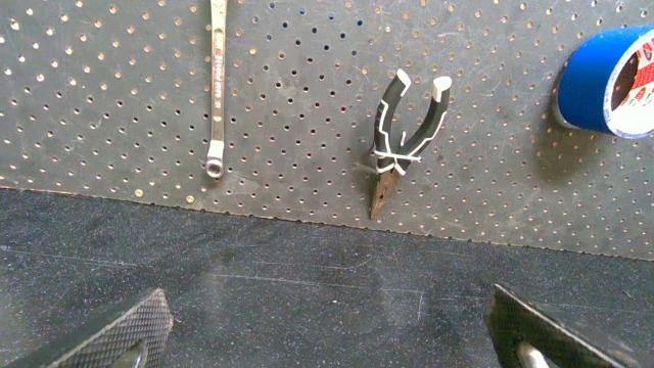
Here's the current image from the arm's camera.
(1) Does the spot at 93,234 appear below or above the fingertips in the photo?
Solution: above
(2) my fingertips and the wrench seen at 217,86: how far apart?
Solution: 25.9 centimetres
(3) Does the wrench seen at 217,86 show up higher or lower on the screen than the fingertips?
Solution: higher
